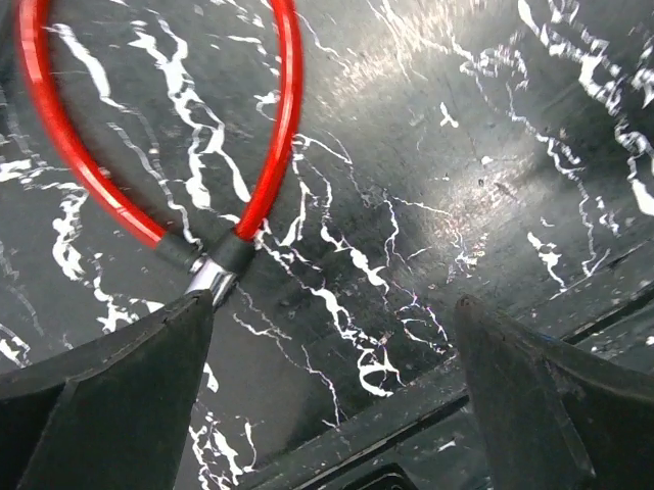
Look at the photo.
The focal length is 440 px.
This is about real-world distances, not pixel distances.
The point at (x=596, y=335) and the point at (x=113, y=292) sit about 32.2 cm from each other.
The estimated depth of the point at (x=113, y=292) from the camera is 30.6 cm.
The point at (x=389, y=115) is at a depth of 26.1 cm.
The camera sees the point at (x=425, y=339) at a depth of 28.8 cm.
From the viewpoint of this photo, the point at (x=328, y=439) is 31.3 cm away.
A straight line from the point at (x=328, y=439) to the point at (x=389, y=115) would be 22.4 cm long.
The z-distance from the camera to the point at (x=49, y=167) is 29.1 cm.
